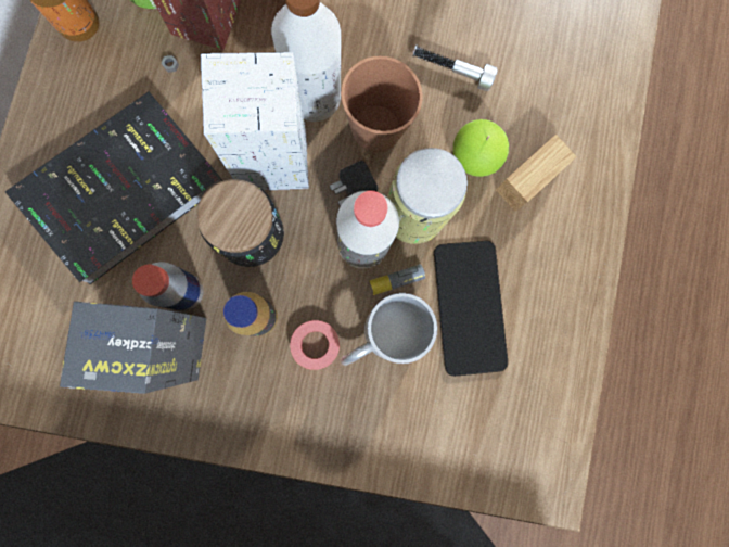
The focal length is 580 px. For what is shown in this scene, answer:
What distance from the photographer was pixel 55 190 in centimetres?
66.9

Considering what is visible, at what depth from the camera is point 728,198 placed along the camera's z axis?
1455mm

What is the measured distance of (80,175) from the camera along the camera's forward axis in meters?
0.67

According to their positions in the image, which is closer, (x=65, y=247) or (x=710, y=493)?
(x=65, y=247)

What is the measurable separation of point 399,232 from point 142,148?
0.999ft

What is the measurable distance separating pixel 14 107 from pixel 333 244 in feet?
1.30

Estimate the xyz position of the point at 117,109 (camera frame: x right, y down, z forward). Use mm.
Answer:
(-288, -193, 710)

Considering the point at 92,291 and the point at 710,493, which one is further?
the point at 710,493

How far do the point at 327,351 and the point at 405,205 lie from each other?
213 millimetres

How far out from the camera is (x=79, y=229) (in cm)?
66.5

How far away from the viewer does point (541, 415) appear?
0.69 m

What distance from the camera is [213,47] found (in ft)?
2.37

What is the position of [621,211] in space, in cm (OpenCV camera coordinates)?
(32.7, -8.0, 72.1)

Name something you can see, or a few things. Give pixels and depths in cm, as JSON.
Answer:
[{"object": "battery", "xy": [397, 279], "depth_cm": 68.1}, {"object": "box", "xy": [256, 117], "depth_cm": 51.6}, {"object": "mug", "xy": [397, 330], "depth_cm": 68.8}]

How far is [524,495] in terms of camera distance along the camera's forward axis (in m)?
0.67

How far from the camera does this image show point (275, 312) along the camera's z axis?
666 millimetres

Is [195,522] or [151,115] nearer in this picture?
[151,115]

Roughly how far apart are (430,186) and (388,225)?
2.25 inches
